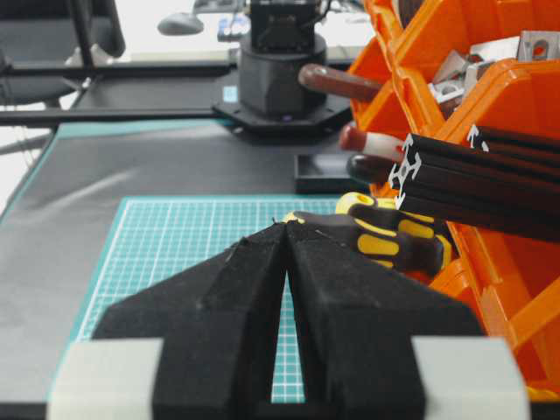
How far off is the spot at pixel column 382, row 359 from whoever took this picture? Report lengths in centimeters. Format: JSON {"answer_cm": 7.5}
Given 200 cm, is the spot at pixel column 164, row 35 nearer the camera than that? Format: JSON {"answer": true}
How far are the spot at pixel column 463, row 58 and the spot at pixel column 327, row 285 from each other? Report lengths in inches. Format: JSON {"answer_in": 9.3}
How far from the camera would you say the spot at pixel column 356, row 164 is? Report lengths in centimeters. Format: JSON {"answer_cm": 37.3}
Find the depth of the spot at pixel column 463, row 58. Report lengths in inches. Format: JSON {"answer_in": 11.6}
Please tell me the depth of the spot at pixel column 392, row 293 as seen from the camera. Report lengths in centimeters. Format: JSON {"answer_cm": 9.6}
